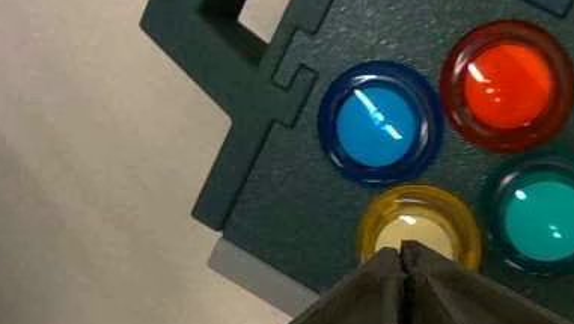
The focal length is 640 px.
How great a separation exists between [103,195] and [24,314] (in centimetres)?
7.6

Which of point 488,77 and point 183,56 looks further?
point 183,56

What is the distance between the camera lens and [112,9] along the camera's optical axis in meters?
0.29

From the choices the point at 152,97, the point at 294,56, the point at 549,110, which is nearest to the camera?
the point at 549,110

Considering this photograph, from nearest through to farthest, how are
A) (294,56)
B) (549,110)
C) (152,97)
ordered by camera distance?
(549,110)
(294,56)
(152,97)

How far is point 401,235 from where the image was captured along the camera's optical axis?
16.7 cm

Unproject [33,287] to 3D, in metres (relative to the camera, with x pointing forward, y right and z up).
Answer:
(0.320, -0.118, -0.059)

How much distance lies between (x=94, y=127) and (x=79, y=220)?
44 mm

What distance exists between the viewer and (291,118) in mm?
180

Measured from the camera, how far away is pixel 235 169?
0.617 ft

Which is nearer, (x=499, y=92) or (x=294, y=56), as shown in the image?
(x=499, y=92)

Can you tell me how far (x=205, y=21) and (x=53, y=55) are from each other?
13.9 cm

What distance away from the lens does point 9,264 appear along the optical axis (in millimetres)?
323

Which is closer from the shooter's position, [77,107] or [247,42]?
[247,42]

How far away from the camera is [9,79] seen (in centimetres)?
30.8

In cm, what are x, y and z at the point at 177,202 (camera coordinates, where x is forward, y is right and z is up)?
(28.8, -4.7, -1.8)

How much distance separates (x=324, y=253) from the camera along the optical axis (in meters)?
0.18

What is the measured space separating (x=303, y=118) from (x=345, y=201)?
0.03 m

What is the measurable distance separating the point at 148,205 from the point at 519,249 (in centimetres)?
18.0

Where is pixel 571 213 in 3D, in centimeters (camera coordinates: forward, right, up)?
(15.2, 7.1, -1.3)

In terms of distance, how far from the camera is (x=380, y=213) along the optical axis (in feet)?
0.57

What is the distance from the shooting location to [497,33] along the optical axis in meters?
0.16

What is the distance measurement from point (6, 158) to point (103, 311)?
0.08 metres
